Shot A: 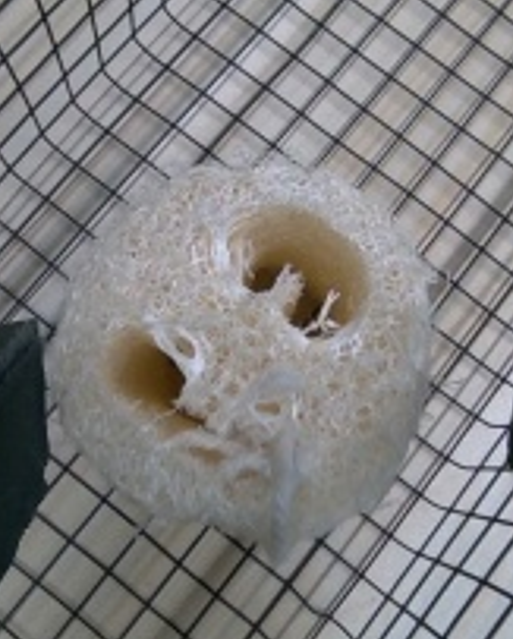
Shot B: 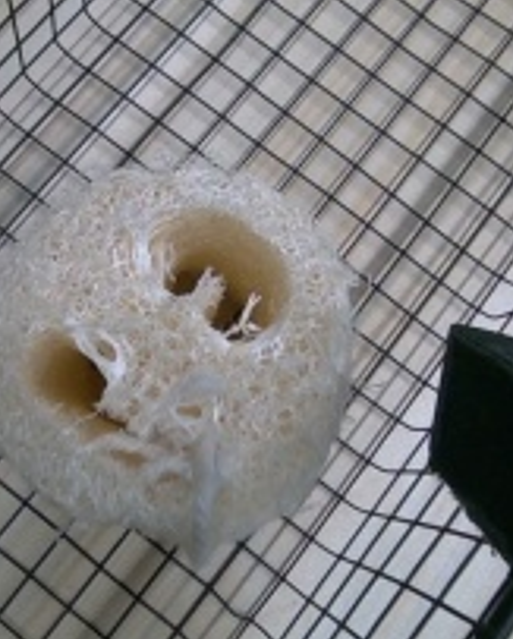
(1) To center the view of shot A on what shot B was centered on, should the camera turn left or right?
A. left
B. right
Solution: B. right
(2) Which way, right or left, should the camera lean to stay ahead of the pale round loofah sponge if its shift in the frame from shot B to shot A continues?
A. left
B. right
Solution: B. right
